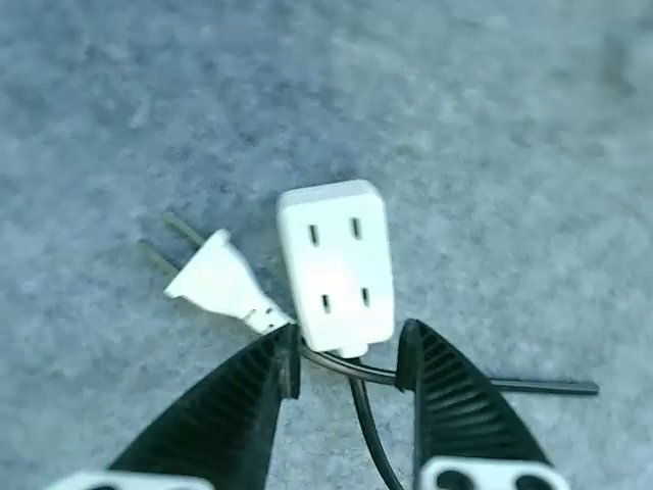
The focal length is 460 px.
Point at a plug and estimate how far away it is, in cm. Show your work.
Location: (332, 224)
Edges: (290, 278), (390, 262)
Size in the image = √((390 - 290)² + (278 - 262)²) = 101 px
Actual size ≈ 3.0 cm
Depth = focal length · actual size / size in the image = 460 · 3.0 / 101 = 13.7 cm
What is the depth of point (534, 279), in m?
0.168
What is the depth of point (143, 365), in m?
0.158
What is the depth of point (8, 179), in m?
0.131
